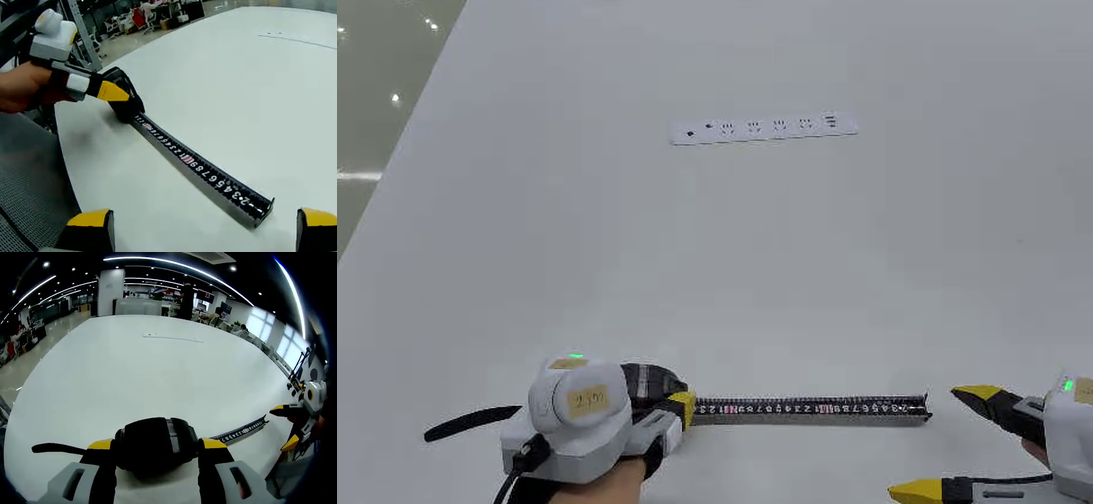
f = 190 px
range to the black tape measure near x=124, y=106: 305 millimeters.
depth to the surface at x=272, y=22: 554 millimeters.
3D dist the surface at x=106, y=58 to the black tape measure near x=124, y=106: 4171 millimeters.
